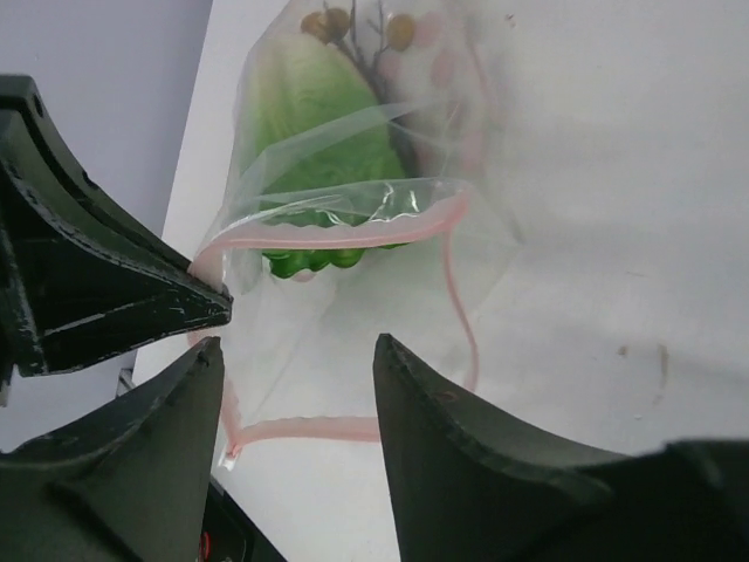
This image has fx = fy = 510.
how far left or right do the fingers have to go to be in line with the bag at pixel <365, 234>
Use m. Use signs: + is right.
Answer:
+0.024
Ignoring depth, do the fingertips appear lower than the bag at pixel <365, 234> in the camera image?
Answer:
yes
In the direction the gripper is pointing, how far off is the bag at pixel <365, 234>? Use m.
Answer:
0.048
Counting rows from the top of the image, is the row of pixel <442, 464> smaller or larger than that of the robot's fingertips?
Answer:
larger
